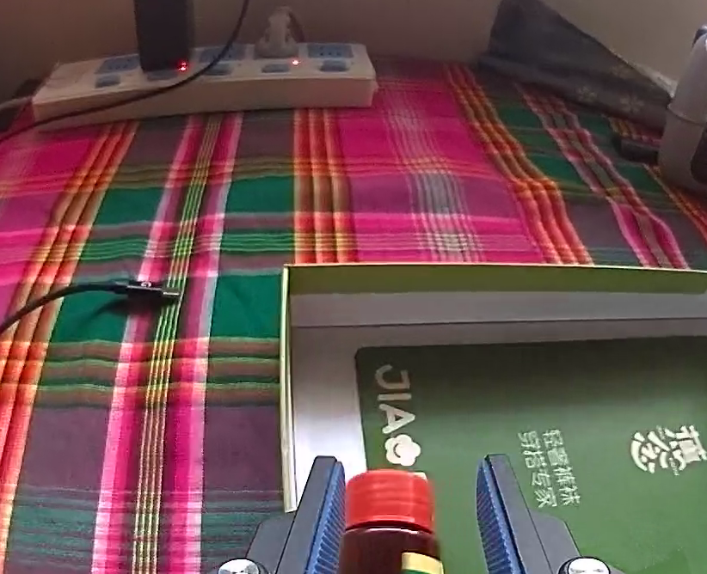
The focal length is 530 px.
what is distance of the red cap at (390, 498) to the camera Roughly 4.6 inches.
what is distance of pixel (626, 386) to the camera Roughly 8.1 inches.
what is distance of the white power strip at (202, 82) to the camera Roughly 13.4 inches.
what is distance of pixel (59, 8) to the camera Roughly 14.7 inches.
